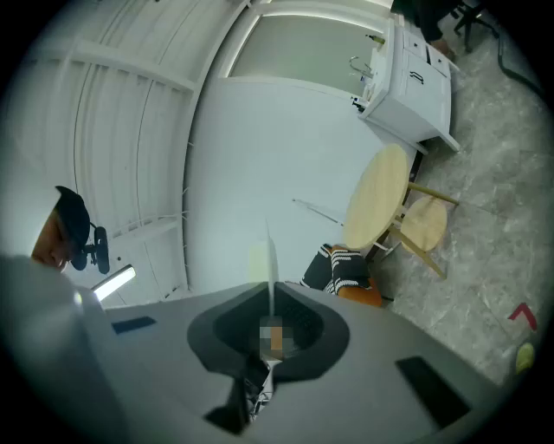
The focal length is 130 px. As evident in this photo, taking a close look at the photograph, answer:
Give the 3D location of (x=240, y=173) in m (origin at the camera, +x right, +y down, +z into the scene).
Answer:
(-0.416, -0.514, 1.432)

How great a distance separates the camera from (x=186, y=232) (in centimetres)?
202.2

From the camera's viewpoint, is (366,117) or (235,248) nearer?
(366,117)

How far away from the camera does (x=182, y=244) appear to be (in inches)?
78.85

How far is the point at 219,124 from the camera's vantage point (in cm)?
131.4

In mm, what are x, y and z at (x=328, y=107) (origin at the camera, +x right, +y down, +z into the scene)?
(498, -1060, 986)

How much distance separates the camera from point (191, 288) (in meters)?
2.611

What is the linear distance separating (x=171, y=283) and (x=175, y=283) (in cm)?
10.3

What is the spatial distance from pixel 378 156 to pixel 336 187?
2.019ft

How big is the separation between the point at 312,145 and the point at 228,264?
6.514ft

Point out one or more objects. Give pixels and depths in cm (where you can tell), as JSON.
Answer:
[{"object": "plate", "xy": [271, 256]}, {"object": "table", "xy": [377, 197], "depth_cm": 51.2}]

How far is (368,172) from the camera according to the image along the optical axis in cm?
69.9

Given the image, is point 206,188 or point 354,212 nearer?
point 354,212

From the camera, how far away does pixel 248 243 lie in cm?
169.8

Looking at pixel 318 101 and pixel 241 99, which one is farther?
pixel 241 99

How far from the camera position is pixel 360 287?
808mm

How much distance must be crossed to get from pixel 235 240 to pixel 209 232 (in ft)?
1.576

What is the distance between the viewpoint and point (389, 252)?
43.14 inches
